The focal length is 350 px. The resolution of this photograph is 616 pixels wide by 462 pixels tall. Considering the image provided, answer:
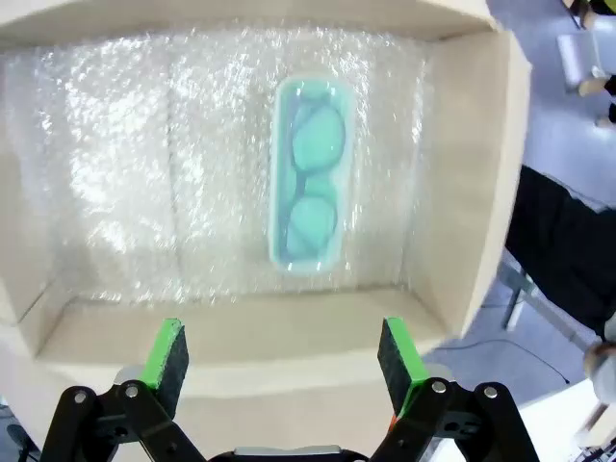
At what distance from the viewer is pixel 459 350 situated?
66.99 inches

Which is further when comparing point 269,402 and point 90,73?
point 269,402

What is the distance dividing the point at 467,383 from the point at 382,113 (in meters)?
2.07

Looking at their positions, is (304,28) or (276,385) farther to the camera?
(276,385)

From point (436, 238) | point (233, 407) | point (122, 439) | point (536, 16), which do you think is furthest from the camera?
point (536, 16)

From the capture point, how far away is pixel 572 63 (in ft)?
3.90

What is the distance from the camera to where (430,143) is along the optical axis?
0.28m

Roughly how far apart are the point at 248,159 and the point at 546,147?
1627mm

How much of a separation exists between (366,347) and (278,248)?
0.348 feet

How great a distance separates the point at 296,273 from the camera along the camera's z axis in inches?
12.37

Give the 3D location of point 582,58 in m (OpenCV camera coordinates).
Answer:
(1.386, -0.908, 1.182)

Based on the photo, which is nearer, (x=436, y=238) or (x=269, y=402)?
(x=436, y=238)

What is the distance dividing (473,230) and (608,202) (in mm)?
2222

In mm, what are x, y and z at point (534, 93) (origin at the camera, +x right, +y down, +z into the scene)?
(1006, -641, 1223)

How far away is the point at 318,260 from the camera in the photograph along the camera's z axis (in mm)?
299

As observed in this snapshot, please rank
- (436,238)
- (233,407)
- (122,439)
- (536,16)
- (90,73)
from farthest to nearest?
(536,16) > (233,407) > (436,238) > (90,73) > (122,439)

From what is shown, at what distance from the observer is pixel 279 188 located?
0.26 metres

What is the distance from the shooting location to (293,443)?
17.44 inches

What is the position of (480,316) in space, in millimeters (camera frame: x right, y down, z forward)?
(892, 407, 1622)

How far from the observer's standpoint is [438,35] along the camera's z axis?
0.23 meters

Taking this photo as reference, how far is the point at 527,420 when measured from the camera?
600 mm

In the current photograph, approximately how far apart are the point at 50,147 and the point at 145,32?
4.89 inches

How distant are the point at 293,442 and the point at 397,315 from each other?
0.943 ft
